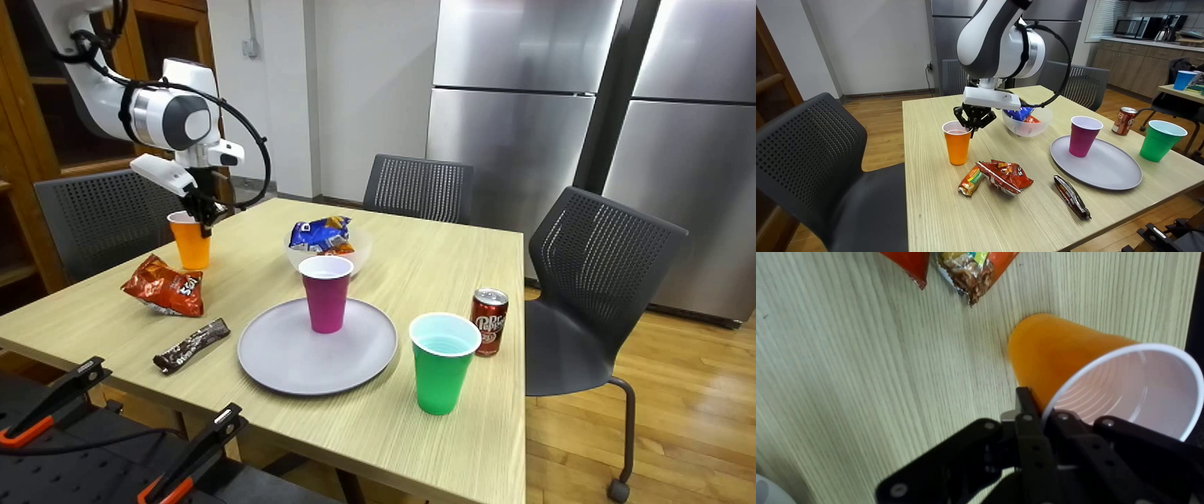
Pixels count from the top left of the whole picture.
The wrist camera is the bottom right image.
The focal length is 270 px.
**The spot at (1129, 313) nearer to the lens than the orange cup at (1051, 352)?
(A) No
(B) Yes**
(A) No

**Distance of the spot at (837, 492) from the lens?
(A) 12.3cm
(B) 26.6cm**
(B) 26.6cm

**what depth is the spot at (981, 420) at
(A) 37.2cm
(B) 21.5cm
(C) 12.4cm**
(C) 12.4cm

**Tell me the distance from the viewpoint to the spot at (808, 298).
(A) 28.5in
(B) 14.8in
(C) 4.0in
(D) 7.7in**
(D) 7.7in

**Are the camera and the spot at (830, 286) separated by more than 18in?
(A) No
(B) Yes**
(A) No

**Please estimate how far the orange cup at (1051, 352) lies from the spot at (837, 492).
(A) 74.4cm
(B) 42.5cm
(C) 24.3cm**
(C) 24.3cm

